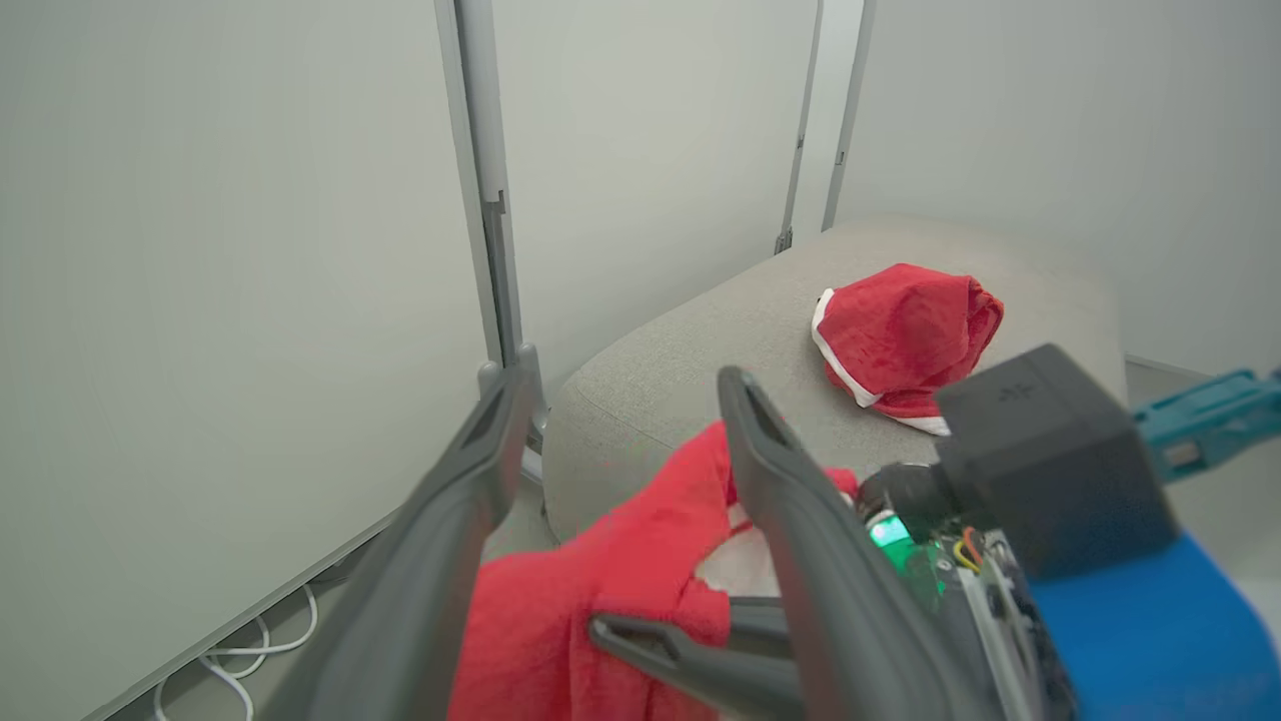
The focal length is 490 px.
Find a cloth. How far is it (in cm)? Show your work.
Position in the image: (905, 326)
Opposite edges: (863, 407), (929, 270)
Span in the image = √((929 - 863)² + (407 - 270)²) = 152 px
True span ≈ 13.5 cm
Depth = focal length · true span / span in the image = 490 · 13.5 / 152 = 43.5 cm
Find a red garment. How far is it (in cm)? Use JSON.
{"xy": [535, 674], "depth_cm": 14.7}
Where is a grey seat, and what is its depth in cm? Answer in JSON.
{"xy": [633, 404], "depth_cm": 52.7}
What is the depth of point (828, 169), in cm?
146.3
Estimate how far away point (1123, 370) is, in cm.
59.5
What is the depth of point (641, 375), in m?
0.560
